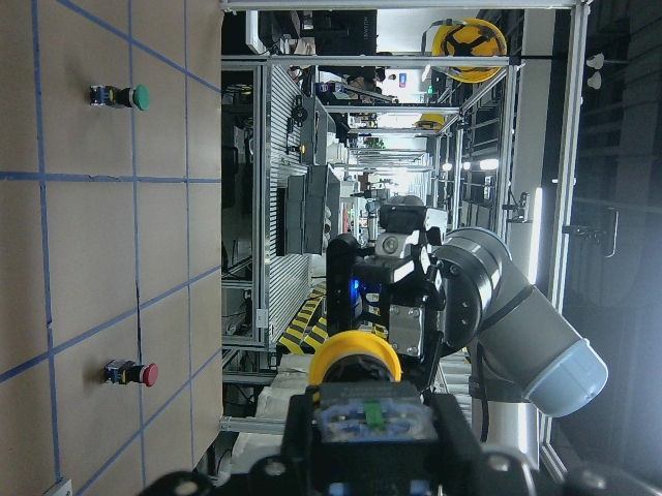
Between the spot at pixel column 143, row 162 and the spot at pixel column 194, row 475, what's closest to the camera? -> spot at pixel column 194, row 475
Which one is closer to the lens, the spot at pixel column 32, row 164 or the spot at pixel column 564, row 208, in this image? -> spot at pixel column 32, row 164
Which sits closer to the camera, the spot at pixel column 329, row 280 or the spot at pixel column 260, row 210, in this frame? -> spot at pixel column 329, row 280
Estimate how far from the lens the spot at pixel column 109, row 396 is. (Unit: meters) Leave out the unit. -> 0.814
